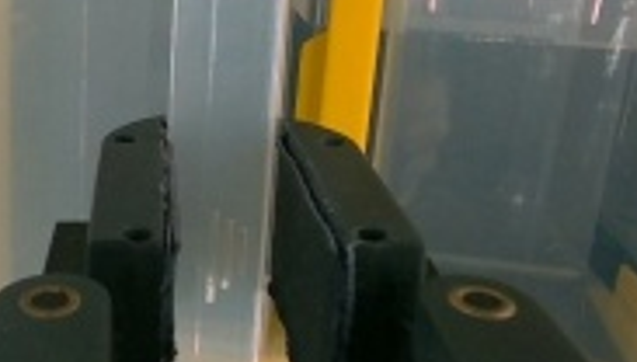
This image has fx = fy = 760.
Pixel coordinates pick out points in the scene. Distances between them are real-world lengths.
How much is the distance from the point at (33, 346) to the point at (520, 36)? Roughly is fine. ~15 cm
Which is further off, the point at (297, 193) or the point at (520, 36)? the point at (520, 36)
Looking at this photo, what's the depth of the point at (332, 53)? Roughly is fine. ~18 cm
Range to the point at (318, 308)? Roughly is fine. ~8 cm
how far past the point at (210, 99) is the point at (496, 144), depth-wise
Roughly is fine. ~11 cm
The point at (496, 144) and the point at (297, 193): distance? Roughly is fine. ~12 cm
